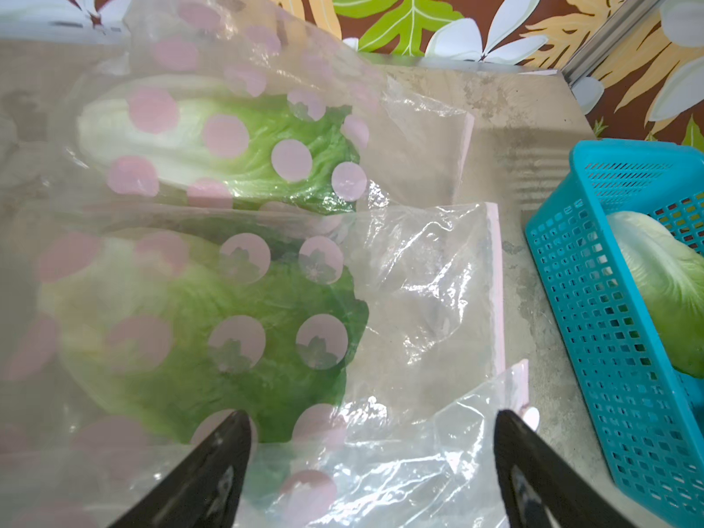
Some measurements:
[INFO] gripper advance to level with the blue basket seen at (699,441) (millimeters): 72
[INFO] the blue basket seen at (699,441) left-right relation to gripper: right
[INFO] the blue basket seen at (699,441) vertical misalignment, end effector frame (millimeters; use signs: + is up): -116
